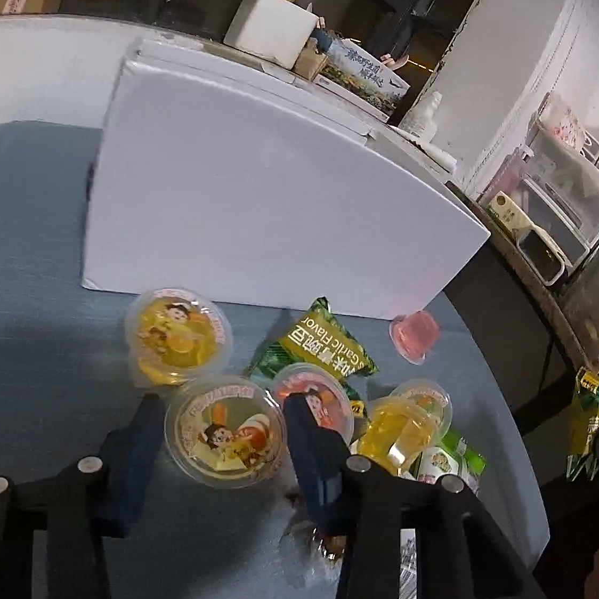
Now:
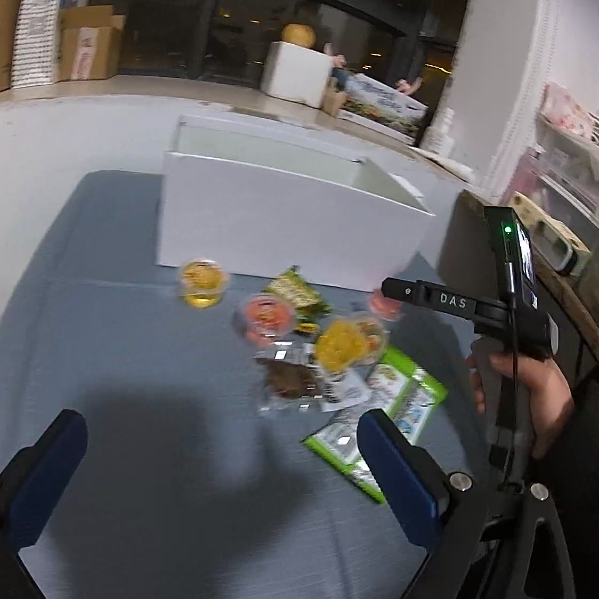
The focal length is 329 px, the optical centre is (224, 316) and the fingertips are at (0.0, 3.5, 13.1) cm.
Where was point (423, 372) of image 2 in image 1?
[467, 448]
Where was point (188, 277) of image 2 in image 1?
[154, 341]
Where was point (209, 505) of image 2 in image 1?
out of view
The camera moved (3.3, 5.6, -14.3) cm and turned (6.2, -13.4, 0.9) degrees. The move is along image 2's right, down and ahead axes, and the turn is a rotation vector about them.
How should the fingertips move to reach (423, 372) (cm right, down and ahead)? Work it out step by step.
Same point in image 1: (467, 448)
Lens distortion: too large to triangulate
Depth ≈ 27.2 cm
Right of the camera ≈ 19.3 cm
Down from the camera ≈ 5.4 cm
From the fingertips = (right, down, depth) − fingertips = (19.3, 5.4, 27.2) − (0.0, 3.5, 13.1) = (19.3, 1.9, 14.1) cm
If I closed now, would that point be between the fingertips? no
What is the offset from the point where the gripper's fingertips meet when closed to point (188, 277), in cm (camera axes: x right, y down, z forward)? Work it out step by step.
Same point in image 1: (154, 341)
Lens distortion: small
Corrected for the turn = (154, 341) rotated by (-6.2, 13.4, -0.9) degrees = (232, 377)
Parallax in y = 377 − 277 = 100 px
Pixels from centre = 377 − 316 = 61 px
Depth = (focal length × move down − pixels from centre × move ahead) ÷ parallax = (329 × 5.6 − 61 × (-14.3)) ÷ 100 = (1842.4 − (-872.3)) ÷ 100 = 2714.7 ÷ 100 = 27.1 cm
Right of the camera = (x − centre x) × depth ÷ focal length = (188 − 224) × 27.1 ÷ 329 = -3.0 cm
Down from the camera = (y − centre y) × depth ÷ focal length = (277 − 316) × 27.1 ÷ 329 = -3.2 cm
From the fingertips = (right, down, depth) − fingertips = (-3.0, -3.2, 27.1) − (0.0, 3.5, 13.1) = (-3.0, -6.7, 14.0) cm
If I closed now, would that point be between the fingertips? no
